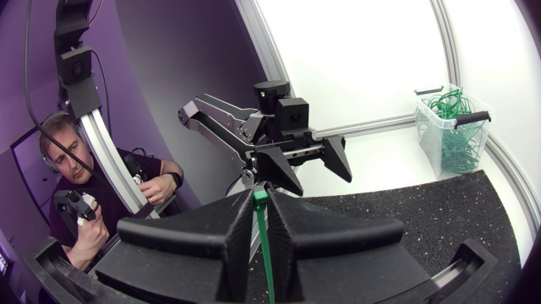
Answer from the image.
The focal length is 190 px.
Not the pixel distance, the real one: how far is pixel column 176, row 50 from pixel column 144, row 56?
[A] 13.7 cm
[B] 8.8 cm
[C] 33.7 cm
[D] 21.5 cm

C

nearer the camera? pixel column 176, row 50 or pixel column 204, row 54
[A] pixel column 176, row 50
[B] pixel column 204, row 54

A

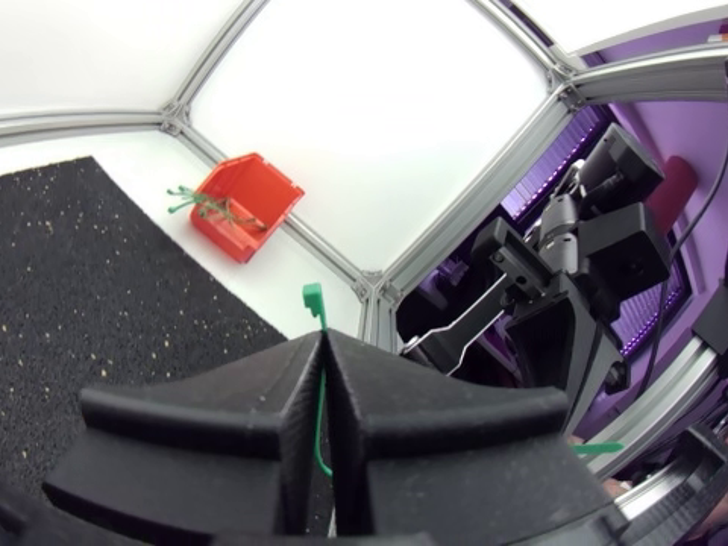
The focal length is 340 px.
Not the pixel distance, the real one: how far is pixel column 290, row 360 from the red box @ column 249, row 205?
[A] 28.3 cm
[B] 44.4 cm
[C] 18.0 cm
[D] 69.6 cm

D

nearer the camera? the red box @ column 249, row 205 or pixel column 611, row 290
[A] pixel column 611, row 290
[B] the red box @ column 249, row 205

A

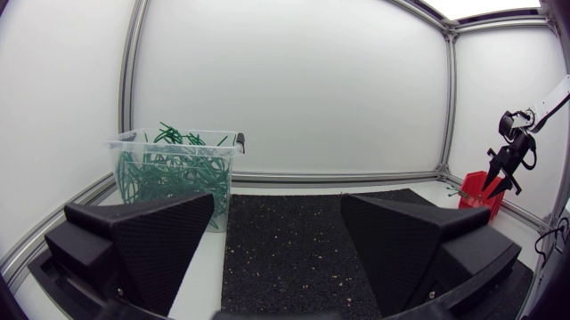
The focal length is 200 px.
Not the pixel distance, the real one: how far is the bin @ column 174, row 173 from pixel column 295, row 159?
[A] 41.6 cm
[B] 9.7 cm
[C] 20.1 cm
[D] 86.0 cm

A

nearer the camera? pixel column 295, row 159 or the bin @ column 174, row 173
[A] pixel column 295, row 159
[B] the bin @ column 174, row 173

B

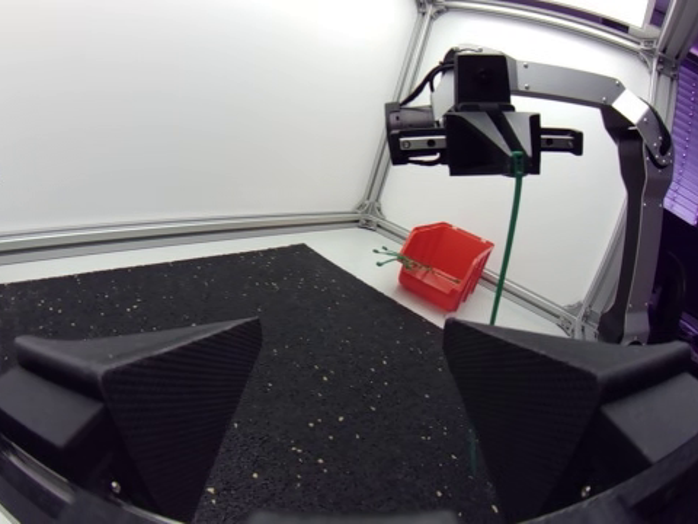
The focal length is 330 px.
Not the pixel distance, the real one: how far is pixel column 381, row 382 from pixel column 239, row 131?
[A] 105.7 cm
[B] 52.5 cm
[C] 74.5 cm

B

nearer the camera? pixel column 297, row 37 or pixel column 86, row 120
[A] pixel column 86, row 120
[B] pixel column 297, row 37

A

